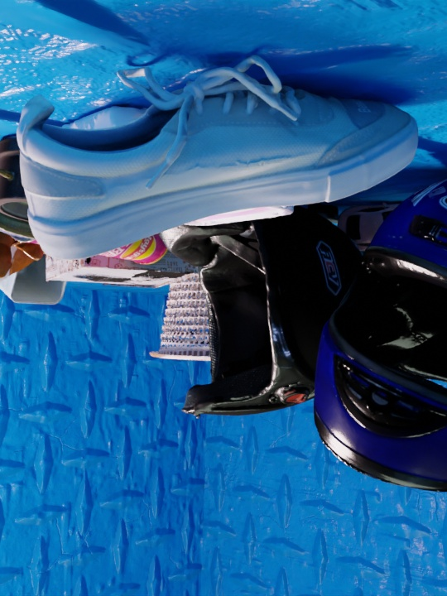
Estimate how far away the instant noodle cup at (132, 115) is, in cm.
57.5
